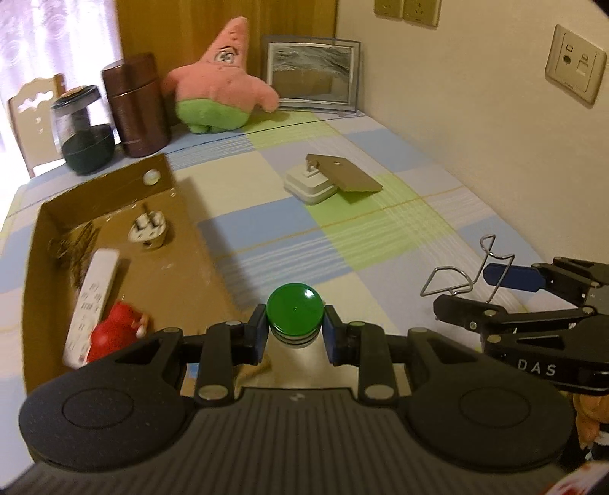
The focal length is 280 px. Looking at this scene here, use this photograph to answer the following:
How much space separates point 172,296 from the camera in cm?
28.0

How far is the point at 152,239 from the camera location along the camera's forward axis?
1.023 ft

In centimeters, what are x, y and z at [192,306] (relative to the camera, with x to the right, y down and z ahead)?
(-10.8, 6.7, 27.5)

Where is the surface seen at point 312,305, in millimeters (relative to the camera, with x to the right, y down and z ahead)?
(8, 32, 140)

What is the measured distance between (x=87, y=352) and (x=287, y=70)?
62.6 centimetres

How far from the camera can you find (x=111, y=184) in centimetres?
34.5

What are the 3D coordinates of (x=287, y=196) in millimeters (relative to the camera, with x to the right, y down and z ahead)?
(-14, -63, 397)

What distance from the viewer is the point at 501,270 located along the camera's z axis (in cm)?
18.7

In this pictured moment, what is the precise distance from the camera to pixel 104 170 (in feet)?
1.483

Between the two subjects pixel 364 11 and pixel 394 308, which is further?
pixel 364 11

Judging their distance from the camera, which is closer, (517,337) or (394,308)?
(517,337)

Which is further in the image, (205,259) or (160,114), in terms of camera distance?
(160,114)

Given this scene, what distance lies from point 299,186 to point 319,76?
0.343 meters

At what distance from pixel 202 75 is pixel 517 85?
0.530m

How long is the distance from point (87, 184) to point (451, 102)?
59.7 cm

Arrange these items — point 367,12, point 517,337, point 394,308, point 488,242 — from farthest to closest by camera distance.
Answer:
point 367,12 > point 488,242 > point 394,308 > point 517,337

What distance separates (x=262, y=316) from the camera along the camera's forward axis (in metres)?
0.133

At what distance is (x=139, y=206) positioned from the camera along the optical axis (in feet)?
1.231

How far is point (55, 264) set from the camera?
0.280 m

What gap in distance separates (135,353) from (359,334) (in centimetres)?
8.0

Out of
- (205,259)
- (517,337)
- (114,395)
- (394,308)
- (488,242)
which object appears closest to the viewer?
(114,395)

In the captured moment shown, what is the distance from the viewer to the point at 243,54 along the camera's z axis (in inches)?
18.82

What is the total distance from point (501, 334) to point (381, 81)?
585 millimetres
